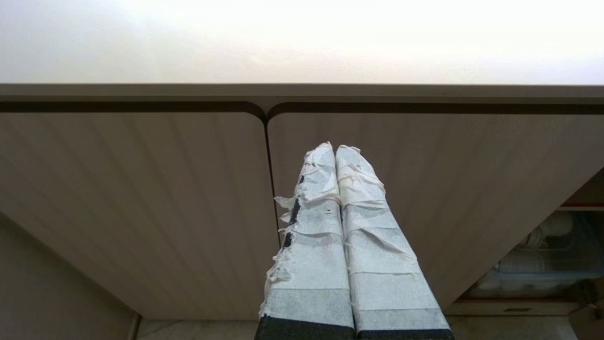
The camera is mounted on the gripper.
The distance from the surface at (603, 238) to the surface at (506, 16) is 79.0 cm.
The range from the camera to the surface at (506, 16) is 42.9 cm.
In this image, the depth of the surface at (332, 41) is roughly 39.4 cm.
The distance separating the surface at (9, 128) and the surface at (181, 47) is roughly 21.6 cm.
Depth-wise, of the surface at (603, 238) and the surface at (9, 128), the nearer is the surface at (9, 128).
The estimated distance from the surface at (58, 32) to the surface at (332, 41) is 29.8 cm.
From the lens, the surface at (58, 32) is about 40.3 cm away.
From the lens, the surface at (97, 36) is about 39.7 cm away.
